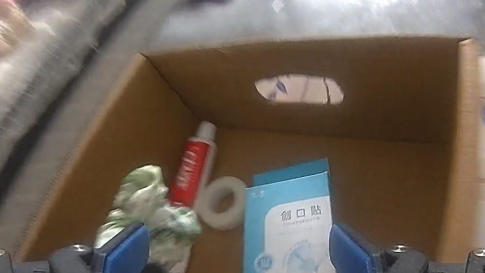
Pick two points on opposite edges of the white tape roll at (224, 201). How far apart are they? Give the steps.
Physical span ≈ 4.9 cm
Edge pixels: (216, 230), (224, 176)
Span in the image = √((224 - 216)² + (230 - 176)²) = 55 px
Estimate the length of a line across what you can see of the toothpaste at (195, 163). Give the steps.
Physical span ≈ 3.0 cm
Edge pixels: (180, 159), (211, 169)
Span in the image = √((211 - 180)² + (169 - 159)²) = 33 px
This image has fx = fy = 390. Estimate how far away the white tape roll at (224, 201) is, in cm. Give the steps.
Depth = focal length · physical span / span in the image = 390 · 4.9 / 55 = 34.7 cm
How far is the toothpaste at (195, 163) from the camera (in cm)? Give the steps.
Depth = focal length · physical span / span in the image = 390 · 3.0 / 33 = 35.5 cm
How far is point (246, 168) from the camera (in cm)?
35.4
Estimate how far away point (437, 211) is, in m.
0.252
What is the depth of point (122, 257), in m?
0.103
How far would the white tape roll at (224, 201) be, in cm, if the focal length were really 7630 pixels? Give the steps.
Depth = focal length · physical span / span in the image = 7630 · 4.9 / 55 = 679.8 cm
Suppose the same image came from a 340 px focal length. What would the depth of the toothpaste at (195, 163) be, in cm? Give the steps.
Depth = focal length · physical span / span in the image = 340 · 3.0 / 33 = 30.9 cm
